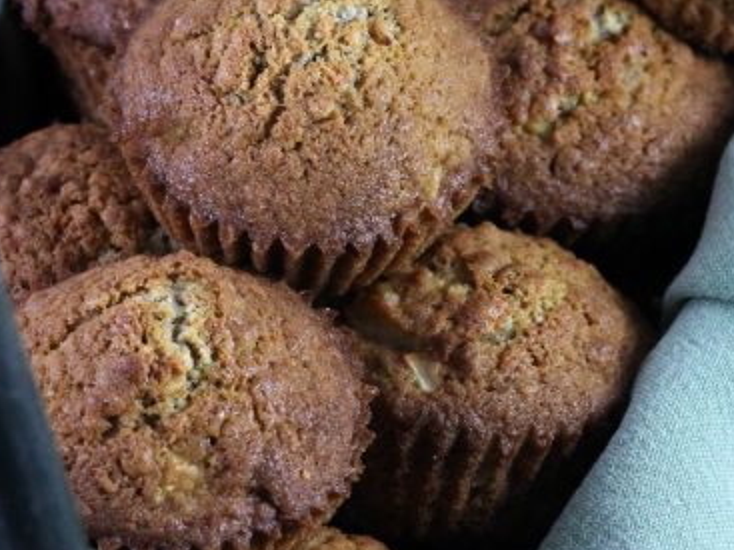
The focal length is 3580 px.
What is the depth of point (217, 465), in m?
0.623
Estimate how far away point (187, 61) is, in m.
0.666
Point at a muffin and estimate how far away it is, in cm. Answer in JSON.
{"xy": [307, 115], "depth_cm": 65.9}
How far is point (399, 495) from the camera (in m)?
0.676
